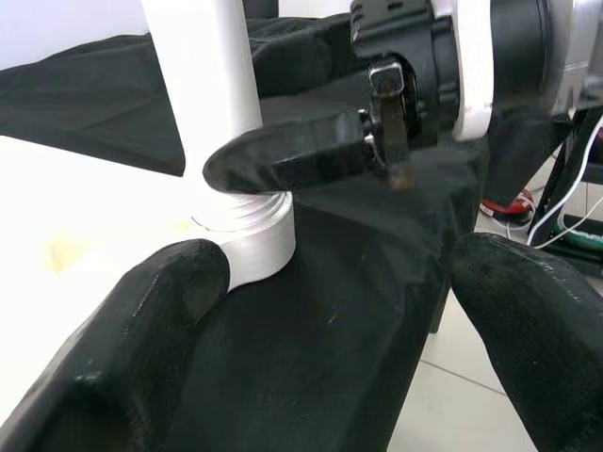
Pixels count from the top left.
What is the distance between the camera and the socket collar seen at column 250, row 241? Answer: 7.4 in
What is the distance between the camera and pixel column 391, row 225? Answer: 9.2 in
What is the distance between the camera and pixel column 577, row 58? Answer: 4.8 in
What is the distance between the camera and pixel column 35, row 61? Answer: 20.6 in
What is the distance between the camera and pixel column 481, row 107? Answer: 5.1 in
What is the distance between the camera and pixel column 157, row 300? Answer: 2.7 in
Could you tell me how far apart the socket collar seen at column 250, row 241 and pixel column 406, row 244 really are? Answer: 3.6 in
